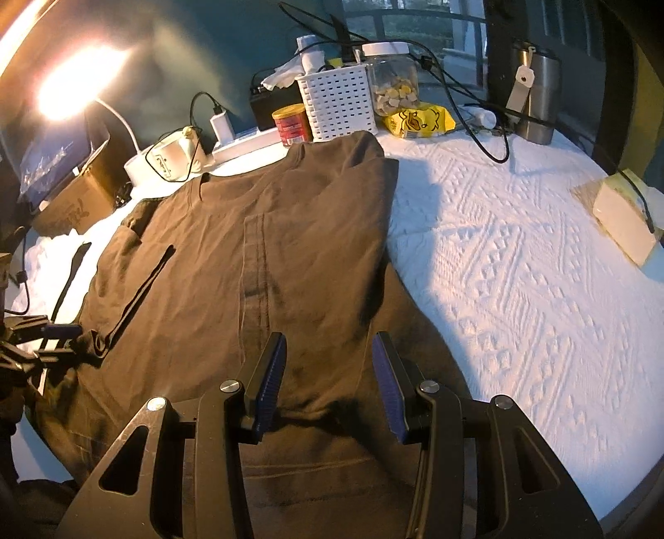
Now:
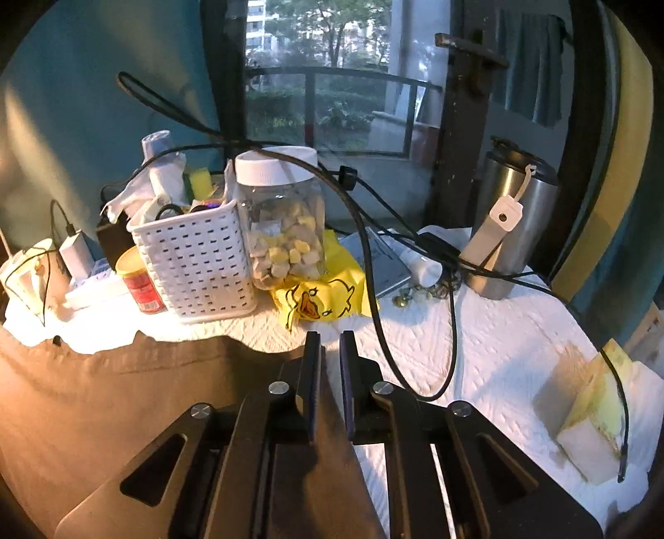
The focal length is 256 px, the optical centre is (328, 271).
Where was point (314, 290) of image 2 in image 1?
[415, 113]
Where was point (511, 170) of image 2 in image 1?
[524, 52]
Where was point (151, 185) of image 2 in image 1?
[301, 65]
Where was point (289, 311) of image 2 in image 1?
[402, 122]
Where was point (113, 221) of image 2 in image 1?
[270, 89]
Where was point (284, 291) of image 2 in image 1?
[397, 113]
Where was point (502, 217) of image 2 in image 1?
[523, 78]
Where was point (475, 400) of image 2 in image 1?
[525, 175]
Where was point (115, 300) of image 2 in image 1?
[260, 150]
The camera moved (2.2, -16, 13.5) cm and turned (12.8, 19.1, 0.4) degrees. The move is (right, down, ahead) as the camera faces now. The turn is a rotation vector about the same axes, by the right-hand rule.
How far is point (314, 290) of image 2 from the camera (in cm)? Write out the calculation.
In image 1: (415, 113)
Lens distortion: too large to triangulate
Estimated depth ≈ 21.2 cm
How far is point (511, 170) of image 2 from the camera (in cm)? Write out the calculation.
In image 1: (524, 52)
Lens distortion: too large to triangulate
Estimated depth ≈ 17.5 cm
